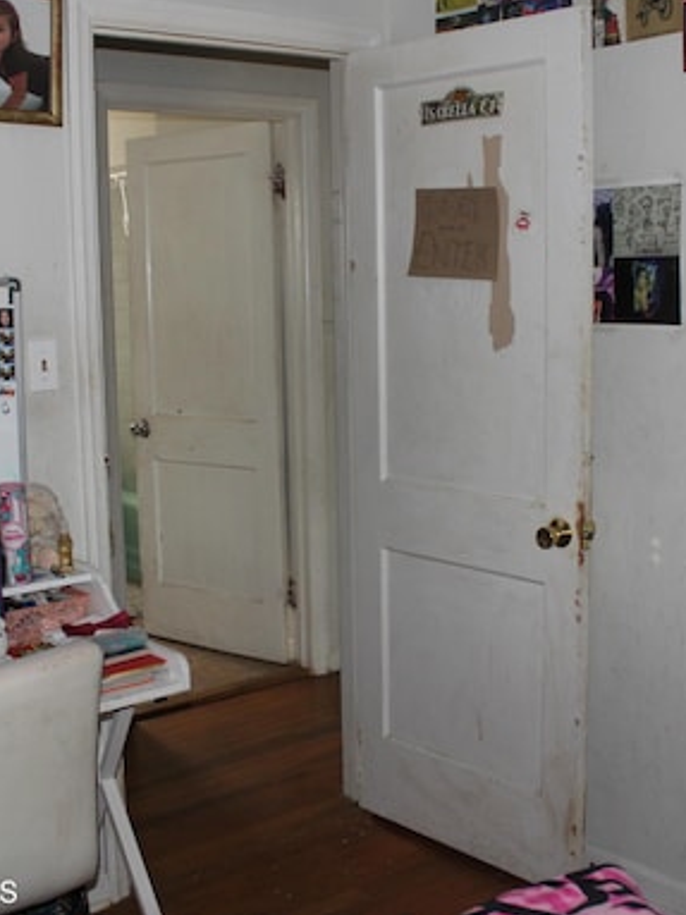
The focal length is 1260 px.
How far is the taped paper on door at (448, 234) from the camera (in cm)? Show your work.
Endpoints: (454, 187), (454, 279)
Real span ≈ 22.4 cm
Span in the image = 279 - 187 = 92 px
Distance from the camera = focal length * real span / span in the image = 1260 * 22.4 / 92 = 306.8 cm
